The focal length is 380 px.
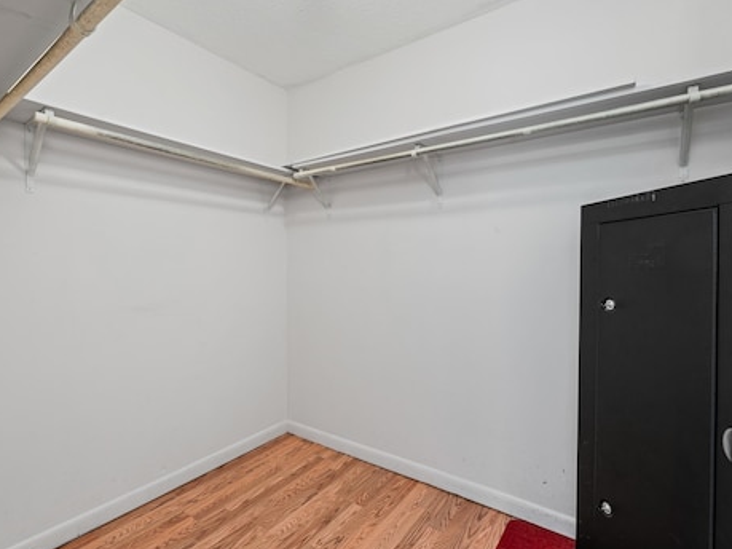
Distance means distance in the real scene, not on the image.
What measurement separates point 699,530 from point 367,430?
1.63 m

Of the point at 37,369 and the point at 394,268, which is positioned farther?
the point at 394,268

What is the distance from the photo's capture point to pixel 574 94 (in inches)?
57.6

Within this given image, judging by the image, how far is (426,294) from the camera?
217 cm

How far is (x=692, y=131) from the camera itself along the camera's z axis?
1.50m

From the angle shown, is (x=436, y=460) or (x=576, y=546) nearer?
(x=576, y=546)

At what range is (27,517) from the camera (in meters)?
1.62

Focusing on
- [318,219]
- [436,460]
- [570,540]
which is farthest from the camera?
[318,219]

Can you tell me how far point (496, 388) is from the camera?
6.42 feet

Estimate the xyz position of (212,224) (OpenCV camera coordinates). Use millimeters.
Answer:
(-946, -315, 2290)

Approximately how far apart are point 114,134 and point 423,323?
5.89ft

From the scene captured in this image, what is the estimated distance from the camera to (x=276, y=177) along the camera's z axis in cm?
232

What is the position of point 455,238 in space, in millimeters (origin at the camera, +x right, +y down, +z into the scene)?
(483, -202, 2061)

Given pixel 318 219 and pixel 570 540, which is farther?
pixel 318 219

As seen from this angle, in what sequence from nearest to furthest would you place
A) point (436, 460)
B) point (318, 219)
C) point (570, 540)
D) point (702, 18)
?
point (702, 18)
point (570, 540)
point (436, 460)
point (318, 219)

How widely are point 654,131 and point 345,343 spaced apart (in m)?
1.94

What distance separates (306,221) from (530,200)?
147 centimetres

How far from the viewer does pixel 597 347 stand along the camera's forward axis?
1.43 meters

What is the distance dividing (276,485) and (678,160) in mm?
2481

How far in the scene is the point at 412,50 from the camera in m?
2.15

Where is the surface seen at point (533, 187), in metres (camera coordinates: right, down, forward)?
(0.81, -0.43, 1.84)

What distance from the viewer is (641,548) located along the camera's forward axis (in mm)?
1270

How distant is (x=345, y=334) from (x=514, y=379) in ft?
3.50
